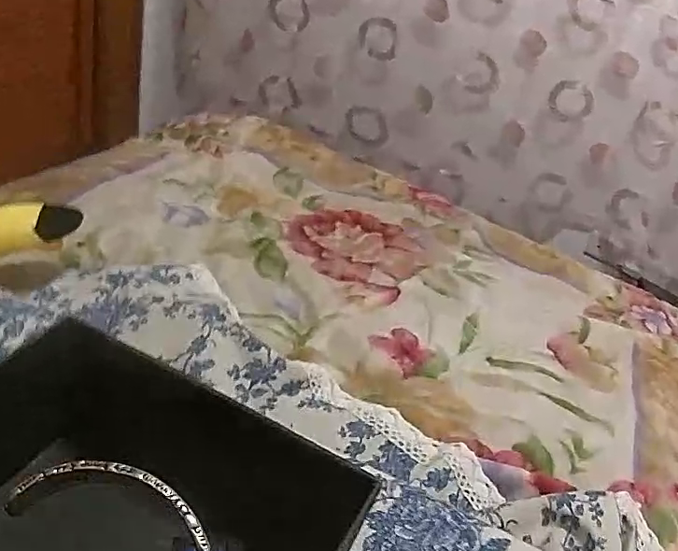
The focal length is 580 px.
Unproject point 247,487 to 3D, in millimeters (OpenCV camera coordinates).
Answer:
(-29, 70, 179)

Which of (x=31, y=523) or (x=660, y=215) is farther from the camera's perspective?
(x=660, y=215)

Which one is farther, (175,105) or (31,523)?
(175,105)

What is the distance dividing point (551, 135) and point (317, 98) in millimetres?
807

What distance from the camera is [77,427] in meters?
0.204

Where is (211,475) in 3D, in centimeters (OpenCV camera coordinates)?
(-4.3, 6.8, 18.4)

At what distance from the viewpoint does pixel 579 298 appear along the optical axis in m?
1.094

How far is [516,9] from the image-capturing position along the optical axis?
65.48 inches

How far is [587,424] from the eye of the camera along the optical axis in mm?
766

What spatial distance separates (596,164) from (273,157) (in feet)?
3.728

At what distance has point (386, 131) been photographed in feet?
6.503

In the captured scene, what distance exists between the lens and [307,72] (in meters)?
1.974

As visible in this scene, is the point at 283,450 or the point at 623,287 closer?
the point at 283,450

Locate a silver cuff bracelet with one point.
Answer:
(108, 472)

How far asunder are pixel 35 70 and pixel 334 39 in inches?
44.82

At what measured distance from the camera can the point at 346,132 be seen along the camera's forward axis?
2.029 m

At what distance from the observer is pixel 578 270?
3.920 ft

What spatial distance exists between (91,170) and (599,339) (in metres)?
0.985
